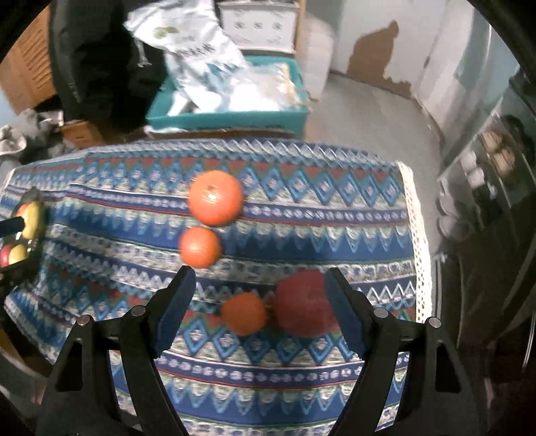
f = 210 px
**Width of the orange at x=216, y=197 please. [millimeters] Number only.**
63

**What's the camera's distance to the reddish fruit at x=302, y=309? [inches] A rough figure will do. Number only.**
7

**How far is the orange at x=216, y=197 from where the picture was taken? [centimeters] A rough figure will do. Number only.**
22

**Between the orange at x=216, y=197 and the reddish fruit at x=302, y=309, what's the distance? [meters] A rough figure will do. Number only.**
0.14

